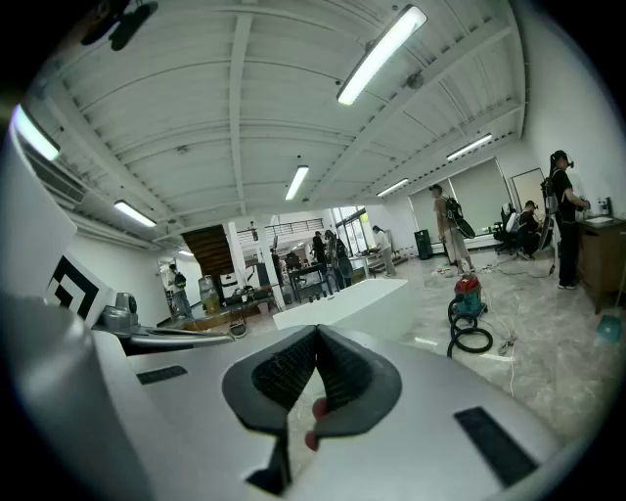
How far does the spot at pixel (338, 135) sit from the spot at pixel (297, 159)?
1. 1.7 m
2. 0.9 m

2

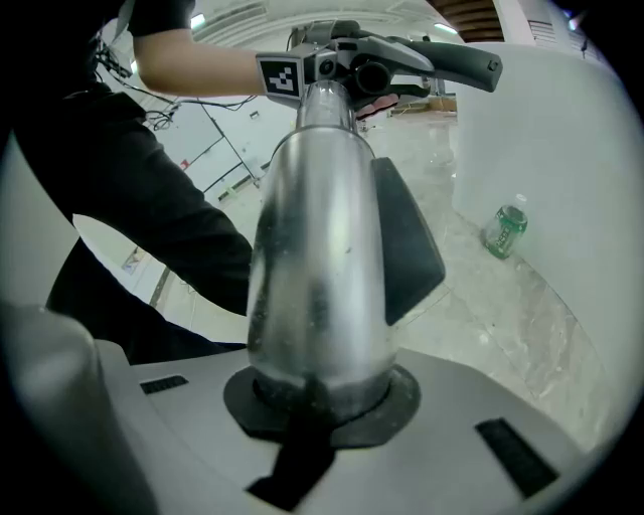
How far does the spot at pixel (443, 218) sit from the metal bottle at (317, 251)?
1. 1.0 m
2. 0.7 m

2

